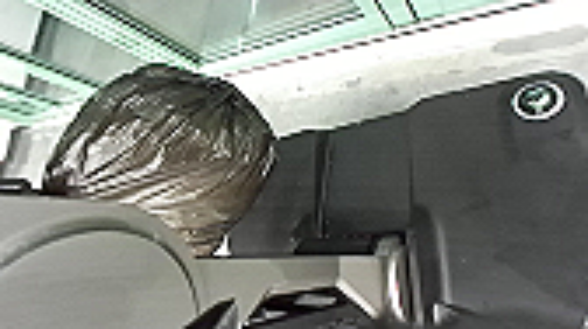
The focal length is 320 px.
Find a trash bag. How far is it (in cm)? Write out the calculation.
Position in the image: (166, 148)
Edges: (79, 112), (260, 188)
Span in the image = √((260 − 79)² + (188 − 112)²) = 196 px
Physical span ≈ 22.4 cm
Distance from the camera = focal length × physical span ÷ span in the image = 320 × 22.4 ÷ 196 = 36.6 cm
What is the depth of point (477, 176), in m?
0.44
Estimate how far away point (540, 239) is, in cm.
39.3
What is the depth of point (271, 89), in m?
1.14
